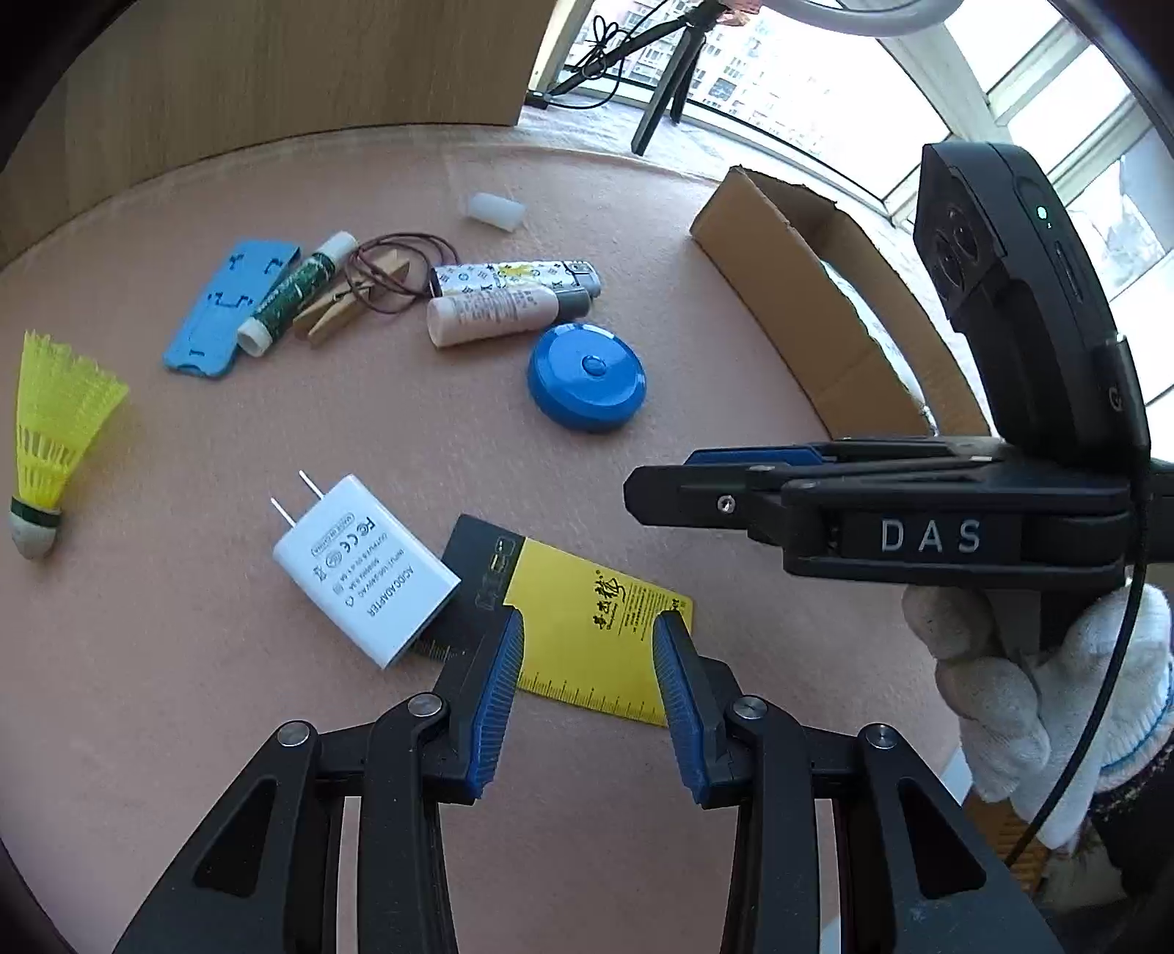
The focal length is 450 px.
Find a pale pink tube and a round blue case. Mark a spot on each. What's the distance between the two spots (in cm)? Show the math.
Pale pink tube: pixel (500, 312), depth ≈ 16.8 cm
Round blue case: pixel (588, 376), depth ≈ 17.6 cm
Gap in the image plane ≈ 4.4 cm
Depth gap = 17.6 - 16.8 = 0.8 cm
Distance = sqrt(gap in the image plane^2 + depth gap^2) = sqrt(4.4^2 + 0.8^2) = 4.5 cm
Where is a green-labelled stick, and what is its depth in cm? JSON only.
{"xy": [298, 294], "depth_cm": 14.2}
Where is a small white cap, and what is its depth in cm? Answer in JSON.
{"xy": [496, 211], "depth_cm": 20.3}
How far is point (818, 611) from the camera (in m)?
0.197
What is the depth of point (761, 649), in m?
0.177
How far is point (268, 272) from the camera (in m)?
0.146
